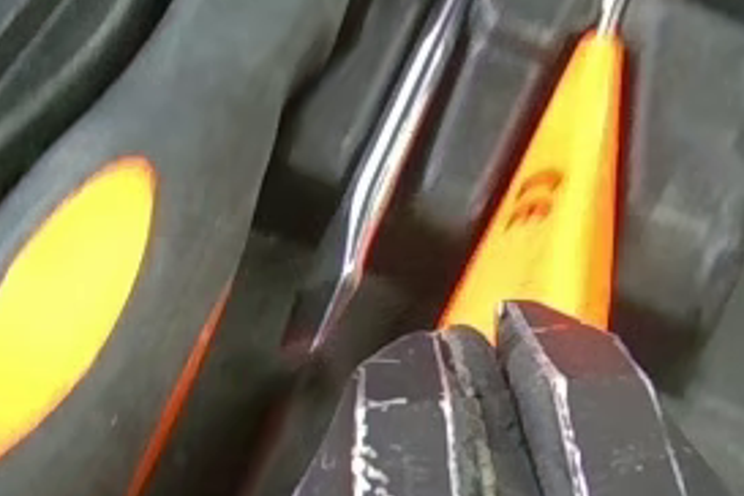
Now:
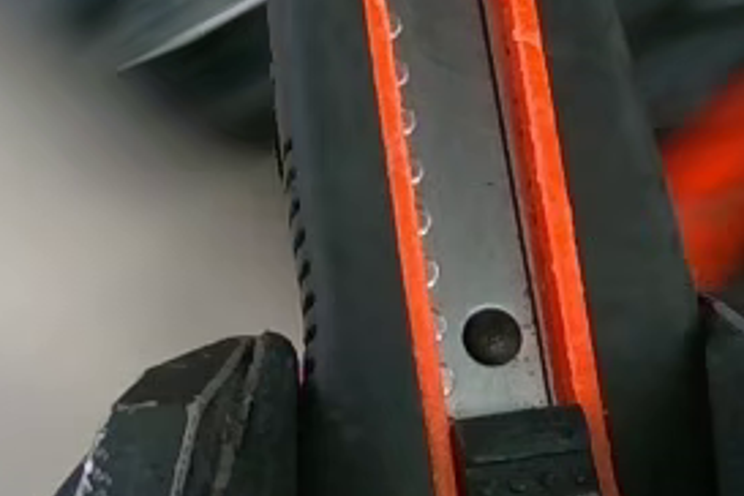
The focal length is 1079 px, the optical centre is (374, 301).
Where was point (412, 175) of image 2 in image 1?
moved
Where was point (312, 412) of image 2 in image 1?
on the gripper
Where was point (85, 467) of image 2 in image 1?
on the gripper
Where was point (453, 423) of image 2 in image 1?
moved
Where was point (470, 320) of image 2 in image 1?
moved
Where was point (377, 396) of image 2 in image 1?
moved
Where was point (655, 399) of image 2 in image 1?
moved
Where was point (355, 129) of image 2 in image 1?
moved
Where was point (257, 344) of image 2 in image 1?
on the gripper
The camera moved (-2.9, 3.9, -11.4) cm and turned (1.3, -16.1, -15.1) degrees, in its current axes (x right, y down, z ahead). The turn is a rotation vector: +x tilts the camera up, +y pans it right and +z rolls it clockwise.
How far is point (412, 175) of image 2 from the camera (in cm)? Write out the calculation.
In image 1: it moved, so can't triangulate
Estimated depth ≈ 9.9 cm
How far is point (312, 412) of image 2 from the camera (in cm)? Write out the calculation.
In image 1: it moves with the camera, so can't triangulate
Estimated depth ≈ 9.0 cm
